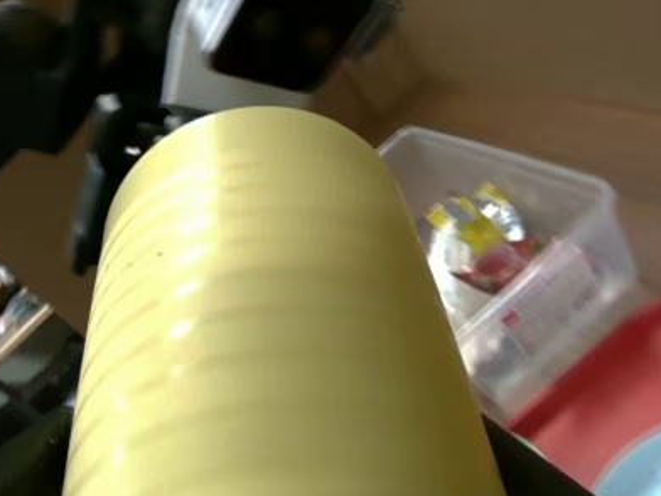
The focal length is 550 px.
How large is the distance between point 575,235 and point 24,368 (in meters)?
2.782

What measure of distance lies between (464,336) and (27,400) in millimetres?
2822

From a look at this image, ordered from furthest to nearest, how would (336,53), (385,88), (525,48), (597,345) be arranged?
1. (385,88)
2. (525,48)
3. (597,345)
4. (336,53)

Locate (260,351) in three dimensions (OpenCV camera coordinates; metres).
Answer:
(-0.009, 0.013, 0.067)

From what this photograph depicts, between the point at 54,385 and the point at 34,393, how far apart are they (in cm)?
11.4

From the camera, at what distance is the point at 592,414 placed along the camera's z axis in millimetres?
424

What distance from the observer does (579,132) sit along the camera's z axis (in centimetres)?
64.1

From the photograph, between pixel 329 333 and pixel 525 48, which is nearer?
pixel 329 333

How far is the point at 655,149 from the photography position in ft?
1.843

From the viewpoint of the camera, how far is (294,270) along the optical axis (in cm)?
7.5

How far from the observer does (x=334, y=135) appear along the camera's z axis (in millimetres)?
102

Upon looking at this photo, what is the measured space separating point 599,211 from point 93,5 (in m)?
0.364

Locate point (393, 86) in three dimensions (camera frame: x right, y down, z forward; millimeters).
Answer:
(109, -285, 980)

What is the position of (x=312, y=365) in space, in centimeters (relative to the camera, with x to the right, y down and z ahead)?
(-0.2, 1.4, 6.7)

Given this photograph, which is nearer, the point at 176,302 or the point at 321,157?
the point at 176,302

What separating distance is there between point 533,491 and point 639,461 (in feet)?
1.176

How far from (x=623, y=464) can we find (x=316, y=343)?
0.376m

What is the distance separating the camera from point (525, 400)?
45.9cm

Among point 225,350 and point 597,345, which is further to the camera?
point 597,345

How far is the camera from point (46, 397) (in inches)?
103.82

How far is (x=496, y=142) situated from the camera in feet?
2.374

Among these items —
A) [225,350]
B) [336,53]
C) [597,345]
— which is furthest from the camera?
[597,345]

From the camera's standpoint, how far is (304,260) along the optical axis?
3.03 inches
